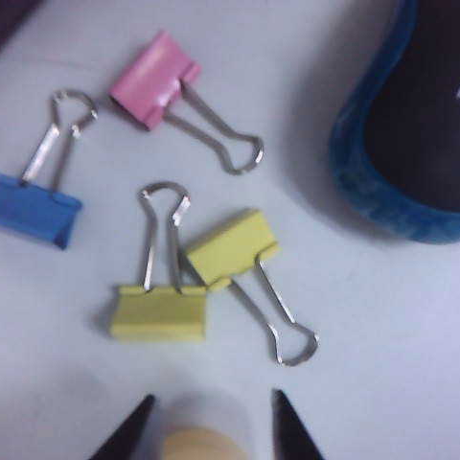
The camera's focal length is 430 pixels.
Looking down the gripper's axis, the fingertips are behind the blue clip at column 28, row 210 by 5.0 centimetres.
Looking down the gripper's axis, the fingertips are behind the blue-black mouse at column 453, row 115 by 4.5 centimetres.
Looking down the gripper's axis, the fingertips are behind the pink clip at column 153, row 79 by 7.4 centimetres.
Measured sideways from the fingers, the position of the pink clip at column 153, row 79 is 2.4 centimetres left.
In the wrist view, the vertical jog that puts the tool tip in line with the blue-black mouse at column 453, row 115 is 5.2 centimetres up.
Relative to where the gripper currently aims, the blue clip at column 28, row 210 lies 5.9 centimetres left and 2.2 centimetres up.
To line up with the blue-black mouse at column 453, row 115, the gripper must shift right.
